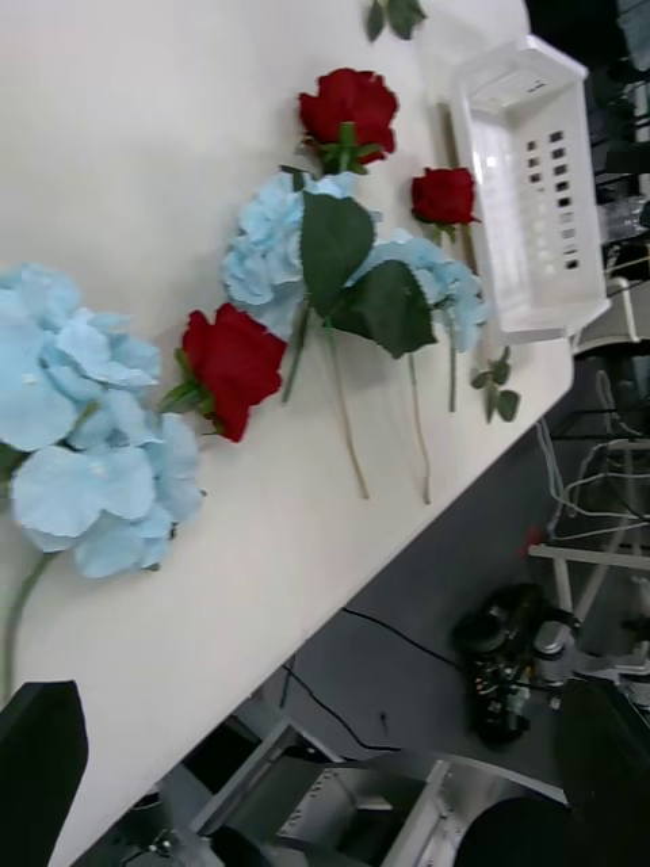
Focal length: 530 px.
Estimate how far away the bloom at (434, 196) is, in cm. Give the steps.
Real size ~ 7.1 cm
Opposite edges: (412, 196), (473, 196)
Size in pixels = 473 - 412 = 61 px
Depth = focal length * real size / size in pixels = 530 * 7.1 / 61 = 61.7 cm
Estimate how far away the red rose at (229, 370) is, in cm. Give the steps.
Real size ~ 7.0 cm
Opposite edges: (183, 334), (266, 398)
Size in pixels = sqrt((266 - 183)**2 + (398 - 334)**2) = 105 px
Depth = focal length * real size / size in pixels = 530 * 7.0 / 105 = 35.3 cm
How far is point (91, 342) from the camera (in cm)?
26.4
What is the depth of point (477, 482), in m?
2.403
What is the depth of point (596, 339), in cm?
185.4
